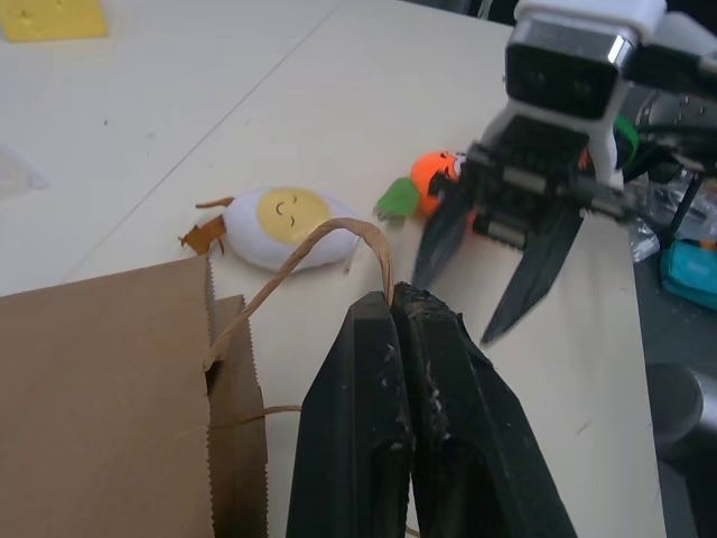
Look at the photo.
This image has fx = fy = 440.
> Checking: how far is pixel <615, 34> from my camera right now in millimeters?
about 147 mm
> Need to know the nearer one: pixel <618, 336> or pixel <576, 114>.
pixel <576, 114>
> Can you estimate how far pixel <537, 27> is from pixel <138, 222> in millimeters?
about 291 mm
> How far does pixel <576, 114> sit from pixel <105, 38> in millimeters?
about 519 mm
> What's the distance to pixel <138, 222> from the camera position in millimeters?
about 327 mm
